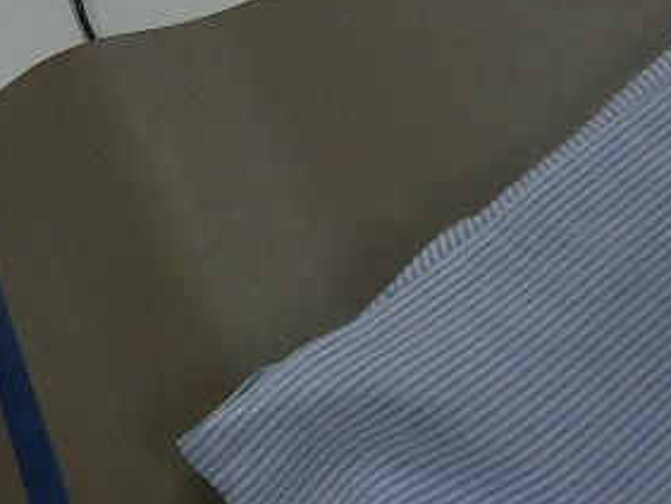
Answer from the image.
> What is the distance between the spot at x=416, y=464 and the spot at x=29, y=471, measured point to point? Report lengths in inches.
4.1 in
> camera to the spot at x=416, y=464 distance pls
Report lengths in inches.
The depth is 10.4 in.
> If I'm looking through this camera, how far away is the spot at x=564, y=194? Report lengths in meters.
Somewhere near 0.288 m.
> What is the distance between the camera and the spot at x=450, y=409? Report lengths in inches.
I'd say 10.4 in.
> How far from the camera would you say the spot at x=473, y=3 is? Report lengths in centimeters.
Somewhere near 34.9 cm.
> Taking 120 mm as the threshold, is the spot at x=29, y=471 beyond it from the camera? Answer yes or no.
Yes.
